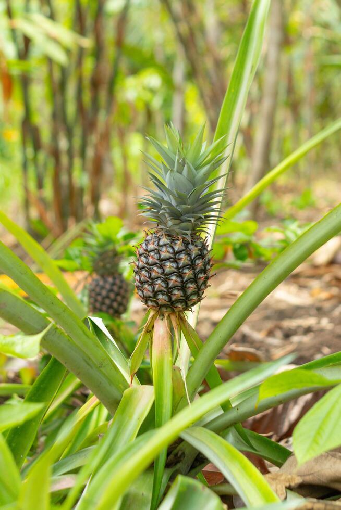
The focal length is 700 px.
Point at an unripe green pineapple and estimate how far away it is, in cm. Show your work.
Position in the image: (178, 224)
Opposite edges: (167, 311), (203, 127)
Size in pixels = sqrt((203 - 167)^2 + (311 - 127)^2) = 187 px
True size: about 25.6 cm
Distance from the camera = focal length * true size / size in pixels = 700 * 25.6 / 187 = 95.8 cm
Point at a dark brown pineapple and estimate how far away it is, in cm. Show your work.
Position in the image: (171, 271)
Opposite edges: (161, 311), (182, 237)
Size in pixels = sqrt((182 - 161)^2 + (311 - 237)^2) = 77 px
True size: about 10.4 cm
Distance from the camera = focal length * true size / size in pixels = 700 * 10.4 / 77 = 94.5 cm
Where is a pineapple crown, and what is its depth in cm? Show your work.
Position in the image: (183, 184)
Opposite edges: (178, 235), (201, 126)
Size in pixels = sqrt((201 - 178)^2 + (235 - 126)^2) = 111 px
True size: about 15.3 cm
Distance from the camera = focal length * true size / size in pixels = 700 * 15.3 / 111 = 96.5 cm
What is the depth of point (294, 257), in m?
0.894
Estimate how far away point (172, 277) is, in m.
0.937
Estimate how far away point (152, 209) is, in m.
0.995
